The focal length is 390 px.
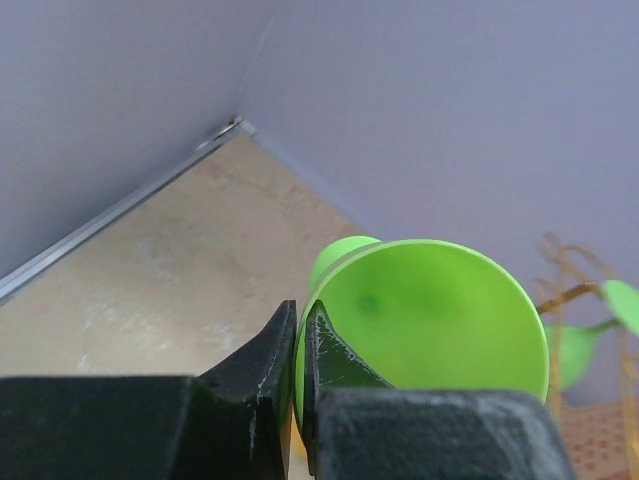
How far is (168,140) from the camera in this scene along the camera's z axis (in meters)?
0.609

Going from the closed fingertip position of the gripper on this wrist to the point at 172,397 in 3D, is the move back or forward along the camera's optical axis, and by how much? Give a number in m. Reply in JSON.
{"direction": "back", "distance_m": 0.114}

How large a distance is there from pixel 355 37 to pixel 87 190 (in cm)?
44.7

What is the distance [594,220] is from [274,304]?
0.524 meters

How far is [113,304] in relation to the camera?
1.579ft

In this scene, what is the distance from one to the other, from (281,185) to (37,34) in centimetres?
45.9

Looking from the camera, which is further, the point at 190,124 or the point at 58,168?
the point at 190,124

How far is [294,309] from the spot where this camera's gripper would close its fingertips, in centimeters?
1.7

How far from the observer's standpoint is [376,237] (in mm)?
798

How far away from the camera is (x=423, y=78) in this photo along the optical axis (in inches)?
23.34

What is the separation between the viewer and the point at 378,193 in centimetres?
75.1

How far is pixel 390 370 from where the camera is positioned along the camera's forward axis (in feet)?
0.572

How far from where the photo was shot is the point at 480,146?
2.028 feet

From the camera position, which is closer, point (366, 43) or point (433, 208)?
point (366, 43)

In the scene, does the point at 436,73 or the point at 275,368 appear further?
the point at 436,73

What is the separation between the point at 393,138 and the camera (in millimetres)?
672

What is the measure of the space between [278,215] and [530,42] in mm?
455

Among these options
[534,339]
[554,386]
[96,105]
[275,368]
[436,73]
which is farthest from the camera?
[436,73]

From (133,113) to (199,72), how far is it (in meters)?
0.124

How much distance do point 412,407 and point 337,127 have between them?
27.83 inches

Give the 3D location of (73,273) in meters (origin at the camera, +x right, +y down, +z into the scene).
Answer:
(-0.312, 0.037, 0.478)

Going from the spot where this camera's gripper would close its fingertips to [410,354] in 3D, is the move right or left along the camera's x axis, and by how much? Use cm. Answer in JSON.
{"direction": "right", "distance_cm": 4.7}

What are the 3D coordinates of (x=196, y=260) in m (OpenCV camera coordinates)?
(-0.188, 0.025, 0.568)

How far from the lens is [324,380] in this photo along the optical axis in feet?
0.252

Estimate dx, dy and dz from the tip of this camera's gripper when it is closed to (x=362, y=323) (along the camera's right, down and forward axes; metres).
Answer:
(0.026, 0.013, 0.036)

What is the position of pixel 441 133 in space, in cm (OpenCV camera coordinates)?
(19.2, -17.9, 63.3)

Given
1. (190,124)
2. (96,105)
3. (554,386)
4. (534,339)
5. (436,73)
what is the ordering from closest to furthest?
(534,339) → (96,105) → (554,386) → (436,73) → (190,124)
